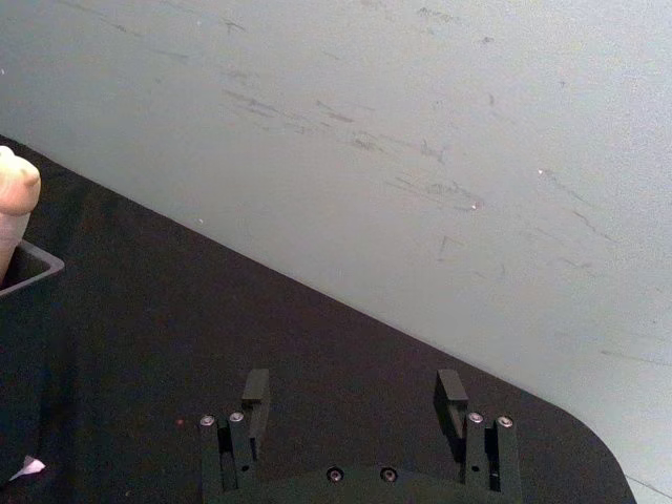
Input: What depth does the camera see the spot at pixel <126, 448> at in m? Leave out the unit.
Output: 0.245
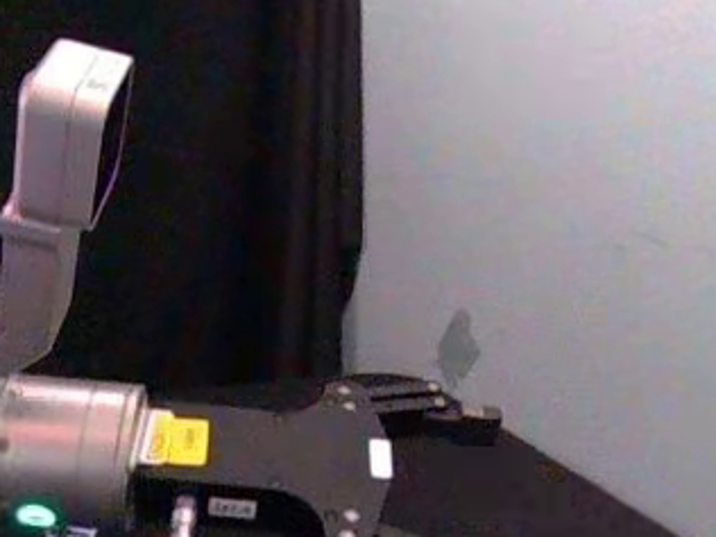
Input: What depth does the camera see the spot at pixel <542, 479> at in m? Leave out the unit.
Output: 0.661
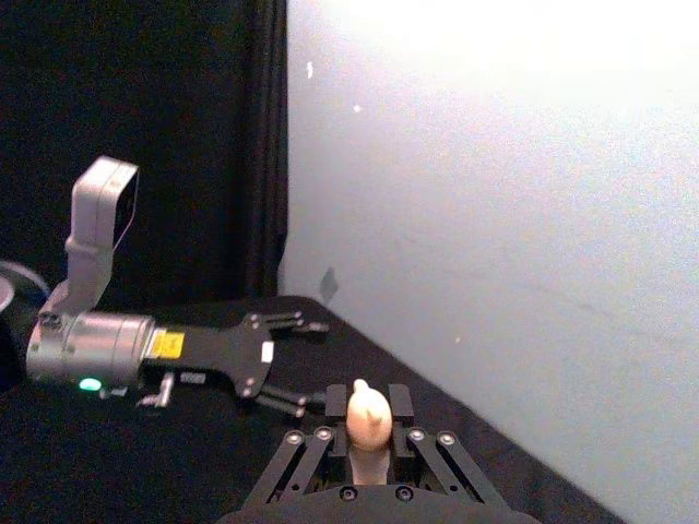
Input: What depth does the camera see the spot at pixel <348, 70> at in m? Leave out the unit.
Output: 0.737
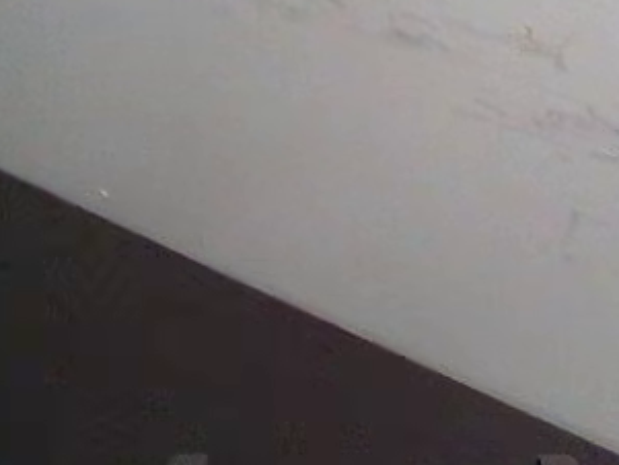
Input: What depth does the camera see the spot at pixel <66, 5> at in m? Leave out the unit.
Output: 0.456
